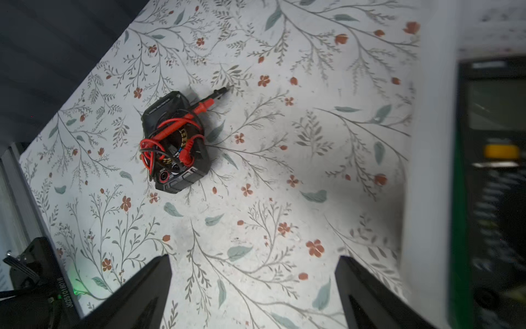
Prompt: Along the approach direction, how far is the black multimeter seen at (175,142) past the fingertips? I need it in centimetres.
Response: 14.0 centimetres

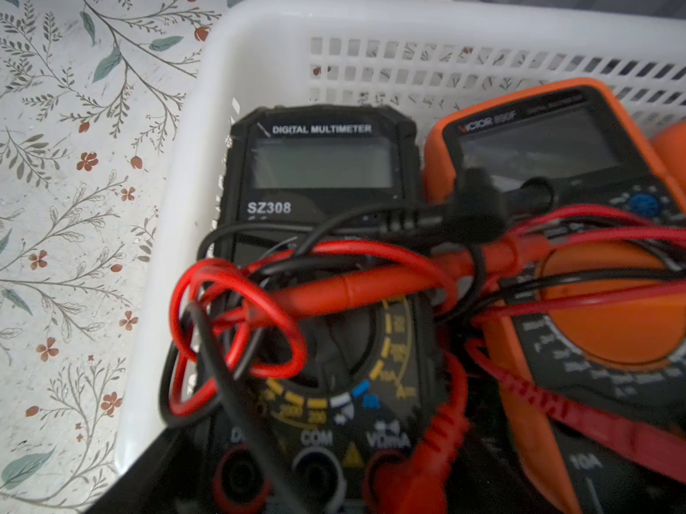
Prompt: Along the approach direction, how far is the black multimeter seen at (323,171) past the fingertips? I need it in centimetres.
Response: 5.2 centimetres

